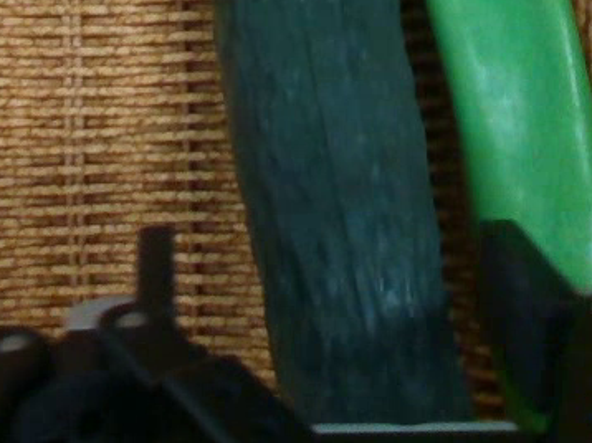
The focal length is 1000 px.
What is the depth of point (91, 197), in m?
0.243
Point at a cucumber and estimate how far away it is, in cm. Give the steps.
Position in the image: (324, 126)
Edge pixels: (227, 106), (410, 76)
Span in the image = √((410 - 227)² + (106 - 76)²) = 185 px
Actual span ≈ 3.5 cm
Distance from the camera = focal length · actual span / span in the image = 1000 · 3.5 / 185 = 18.9 cm
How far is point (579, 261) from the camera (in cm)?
18.9
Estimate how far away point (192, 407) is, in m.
0.115
